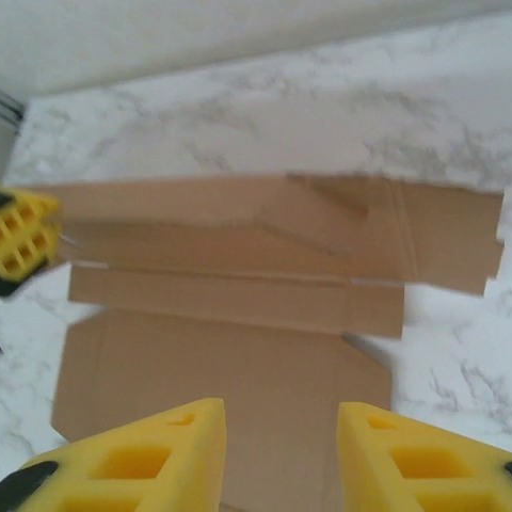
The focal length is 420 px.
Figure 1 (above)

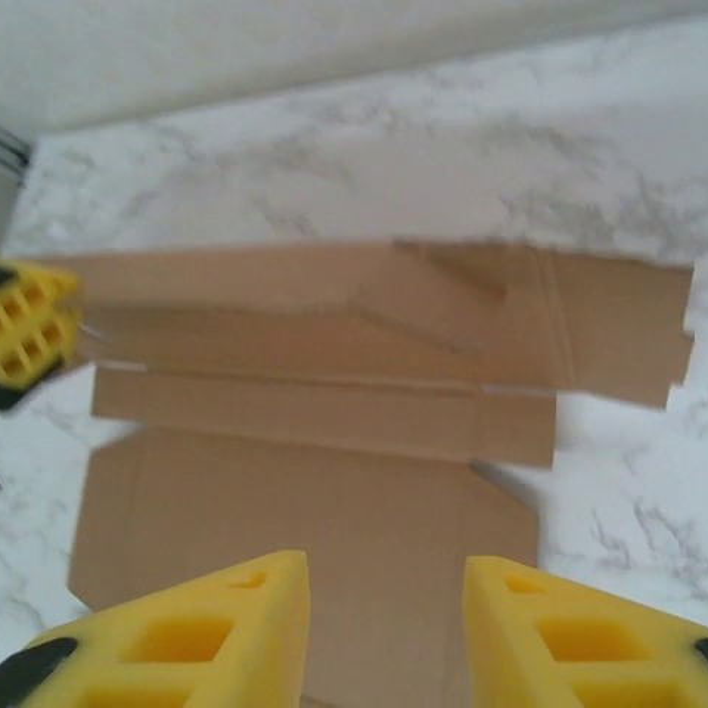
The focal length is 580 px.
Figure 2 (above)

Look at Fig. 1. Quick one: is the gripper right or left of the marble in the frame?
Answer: left
